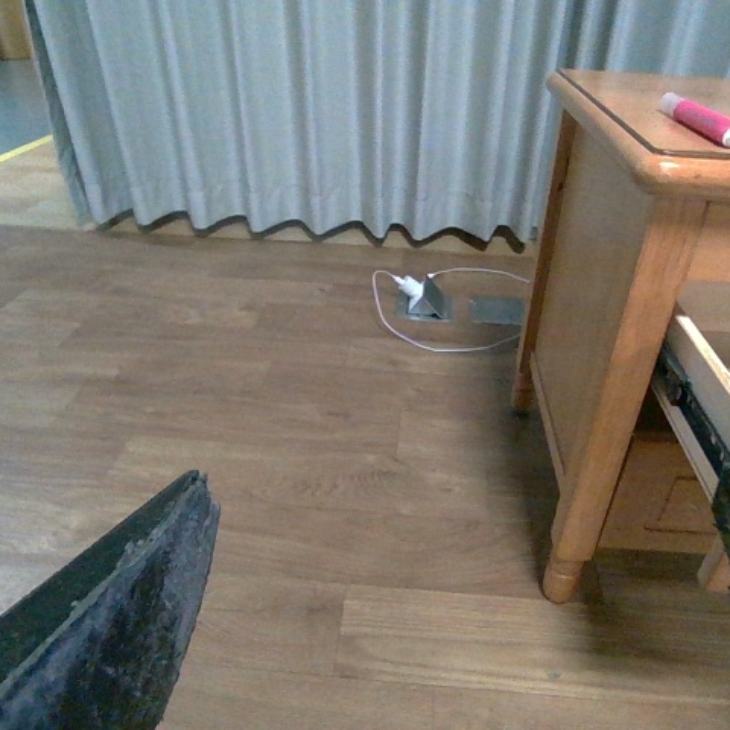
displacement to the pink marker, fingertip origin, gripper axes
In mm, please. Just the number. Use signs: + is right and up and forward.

209, 7, 358

